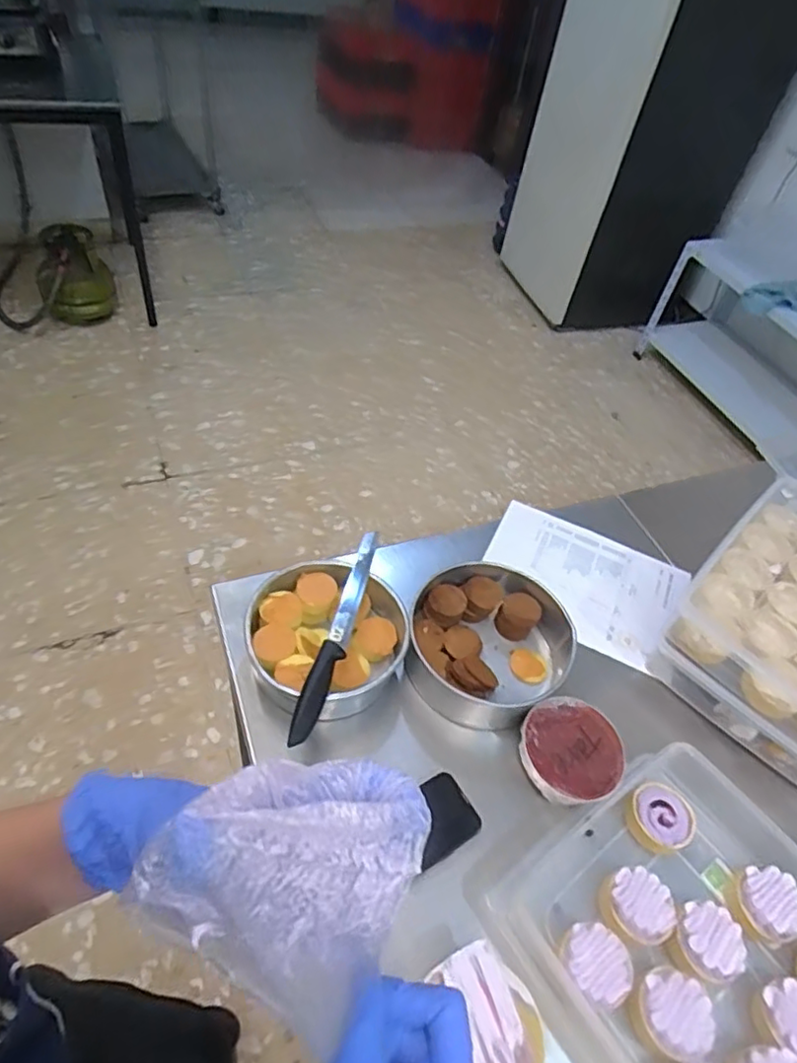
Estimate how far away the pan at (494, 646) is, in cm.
79.8
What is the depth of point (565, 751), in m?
0.69
